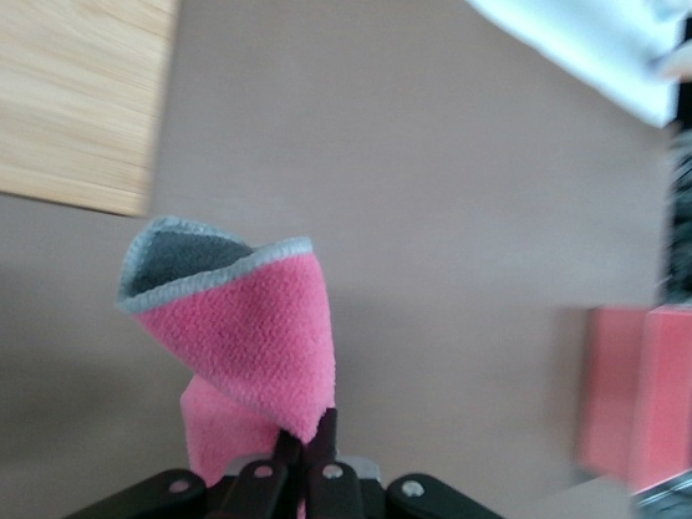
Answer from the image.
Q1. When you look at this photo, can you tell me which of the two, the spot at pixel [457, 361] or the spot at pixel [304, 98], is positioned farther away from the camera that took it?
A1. spot at pixel [457, 361]

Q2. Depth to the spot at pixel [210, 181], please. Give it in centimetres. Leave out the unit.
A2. 44.7

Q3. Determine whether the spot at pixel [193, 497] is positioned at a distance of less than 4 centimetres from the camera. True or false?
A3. False.

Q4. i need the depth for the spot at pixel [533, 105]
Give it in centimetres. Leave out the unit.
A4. 74.5

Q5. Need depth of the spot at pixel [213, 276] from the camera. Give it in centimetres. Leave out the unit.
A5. 13.8

